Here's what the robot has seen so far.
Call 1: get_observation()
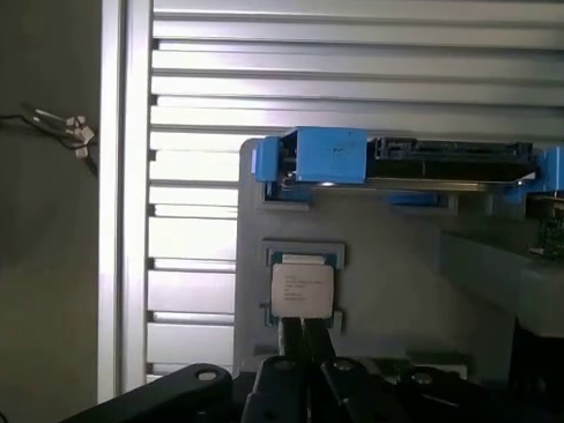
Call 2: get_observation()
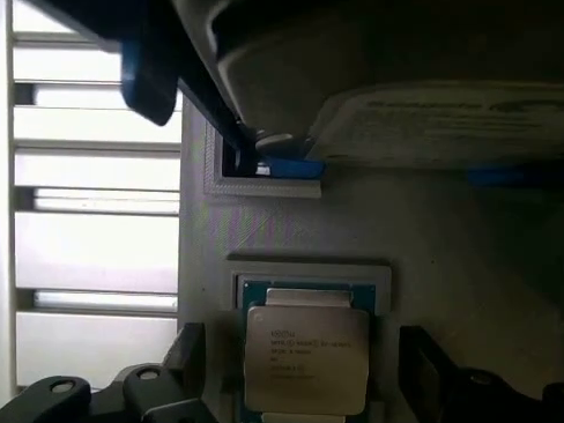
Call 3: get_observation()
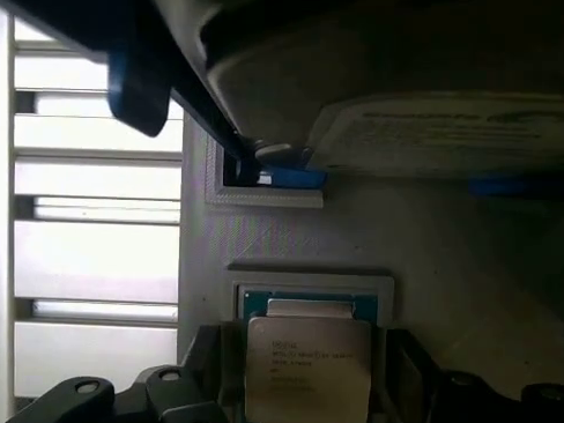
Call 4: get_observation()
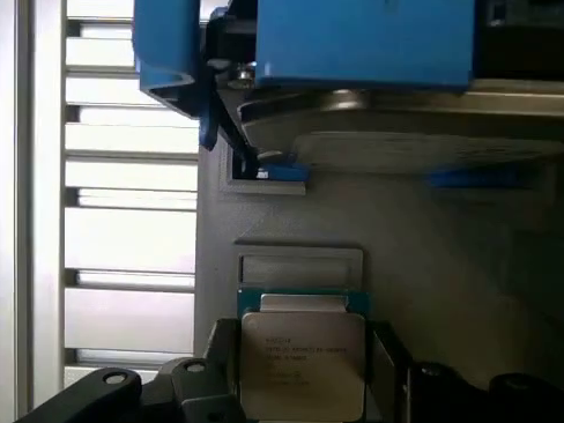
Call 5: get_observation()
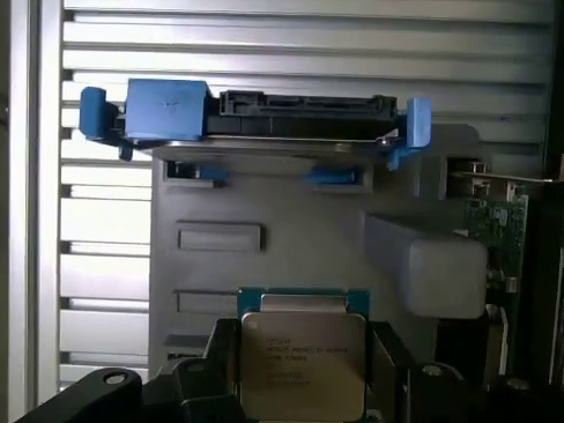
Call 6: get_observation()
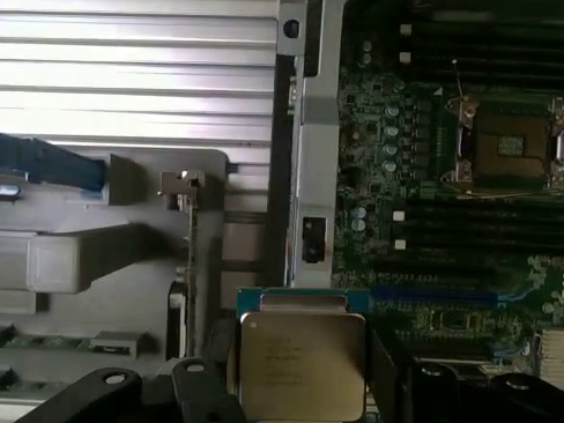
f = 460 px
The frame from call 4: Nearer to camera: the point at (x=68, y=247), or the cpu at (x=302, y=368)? I'd say the cpu at (x=302, y=368).
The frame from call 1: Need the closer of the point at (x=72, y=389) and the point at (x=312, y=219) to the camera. Closer: the point at (x=312, y=219)
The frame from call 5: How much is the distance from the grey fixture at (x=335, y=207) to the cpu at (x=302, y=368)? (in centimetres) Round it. It's about 17 cm.
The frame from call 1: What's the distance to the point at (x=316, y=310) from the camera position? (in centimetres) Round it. Roughly 31 cm from the viewpoint.
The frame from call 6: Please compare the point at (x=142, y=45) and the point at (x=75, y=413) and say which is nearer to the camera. It looks like the point at (x=75, y=413) is nearer.
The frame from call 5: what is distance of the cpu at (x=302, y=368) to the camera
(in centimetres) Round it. It's about 14 cm away.
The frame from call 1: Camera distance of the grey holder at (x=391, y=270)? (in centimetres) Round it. Roughly 33 cm.
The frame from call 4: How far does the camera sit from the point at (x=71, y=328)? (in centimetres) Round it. Close to 22 cm.
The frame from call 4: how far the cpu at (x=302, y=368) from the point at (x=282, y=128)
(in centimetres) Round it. Approximately 9 cm.
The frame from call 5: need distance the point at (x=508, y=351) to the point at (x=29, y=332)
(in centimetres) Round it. Approximately 31 cm.
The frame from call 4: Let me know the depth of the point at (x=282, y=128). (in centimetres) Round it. About 8 cm.
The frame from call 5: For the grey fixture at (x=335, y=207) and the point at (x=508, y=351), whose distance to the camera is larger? The grey fixture at (x=335, y=207) is deeper.
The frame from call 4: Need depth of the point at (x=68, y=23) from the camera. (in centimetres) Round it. Close to 21 cm.
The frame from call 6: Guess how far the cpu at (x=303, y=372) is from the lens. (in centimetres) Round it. About 14 cm from the camera.
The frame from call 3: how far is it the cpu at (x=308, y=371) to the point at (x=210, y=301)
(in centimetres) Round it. Looks like 4 cm.
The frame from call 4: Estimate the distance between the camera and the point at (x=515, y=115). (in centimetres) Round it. Somewhere near 7 cm.
